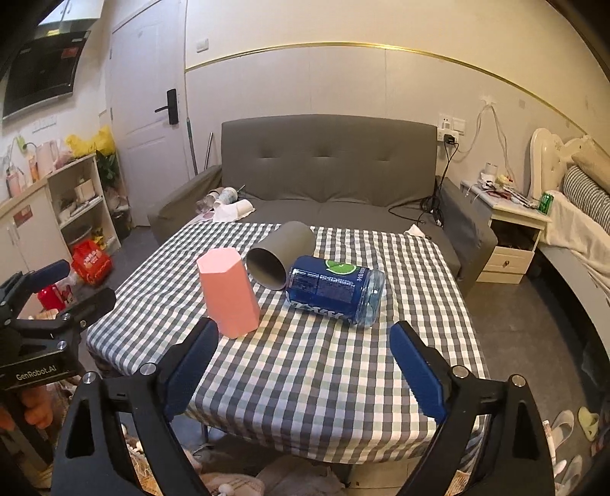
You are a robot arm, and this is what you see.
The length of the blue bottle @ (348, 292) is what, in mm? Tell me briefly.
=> Physically, the blue bottle @ (348, 292) is about 109 mm in length.
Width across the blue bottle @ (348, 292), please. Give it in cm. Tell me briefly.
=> The blue bottle @ (348, 292) is roughly 6.4 cm across.
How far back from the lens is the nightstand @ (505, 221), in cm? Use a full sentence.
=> The distance from the camera to the nightstand @ (505, 221) is 82.1 cm.
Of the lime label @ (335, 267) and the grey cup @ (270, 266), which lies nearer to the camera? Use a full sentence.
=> In this photo, of the lime label @ (335, 267) and the grey cup @ (270, 266), the one closer to the camera is the lime label.
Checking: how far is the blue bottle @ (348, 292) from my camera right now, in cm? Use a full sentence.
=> The estimated depth of the blue bottle @ (348, 292) from the camera is 25.2 cm.
